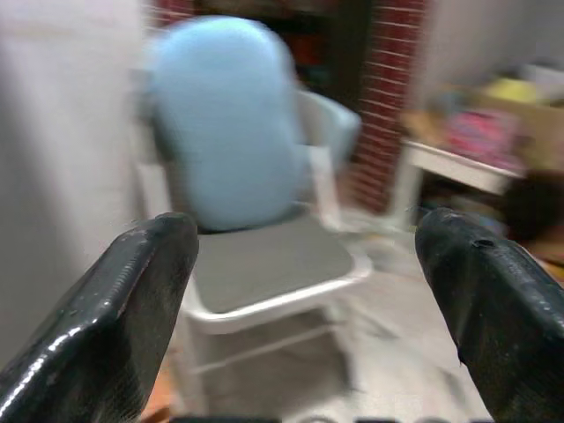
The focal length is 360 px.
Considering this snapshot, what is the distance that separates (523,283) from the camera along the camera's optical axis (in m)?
0.063

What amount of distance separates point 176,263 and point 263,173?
2.571ft

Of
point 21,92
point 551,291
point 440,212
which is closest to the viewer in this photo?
point 551,291

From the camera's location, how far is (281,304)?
0.681m

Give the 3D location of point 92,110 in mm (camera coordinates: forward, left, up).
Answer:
(819, 435, 232)

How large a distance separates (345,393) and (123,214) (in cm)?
74.9

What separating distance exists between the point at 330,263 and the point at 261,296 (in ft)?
0.599

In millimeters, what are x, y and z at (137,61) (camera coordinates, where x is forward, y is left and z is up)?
(837, 339, 353)

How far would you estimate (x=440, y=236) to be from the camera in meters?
0.086

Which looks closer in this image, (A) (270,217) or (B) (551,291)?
(B) (551,291)

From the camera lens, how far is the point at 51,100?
77.8 cm

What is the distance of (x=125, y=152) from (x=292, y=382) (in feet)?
2.416

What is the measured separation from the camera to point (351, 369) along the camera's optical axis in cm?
100.1

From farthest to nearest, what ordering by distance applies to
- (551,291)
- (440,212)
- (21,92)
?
1. (21,92)
2. (440,212)
3. (551,291)

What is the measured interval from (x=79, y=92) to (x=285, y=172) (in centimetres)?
49.7

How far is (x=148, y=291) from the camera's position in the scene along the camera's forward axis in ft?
0.225

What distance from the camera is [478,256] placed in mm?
73

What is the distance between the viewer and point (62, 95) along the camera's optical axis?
785mm

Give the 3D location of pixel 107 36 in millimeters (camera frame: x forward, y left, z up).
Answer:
(796, 391, 392)

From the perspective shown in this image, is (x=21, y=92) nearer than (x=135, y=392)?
No

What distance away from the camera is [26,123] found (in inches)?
30.21

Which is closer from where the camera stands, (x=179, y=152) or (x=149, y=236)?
(x=149, y=236)

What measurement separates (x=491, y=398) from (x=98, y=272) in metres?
0.079
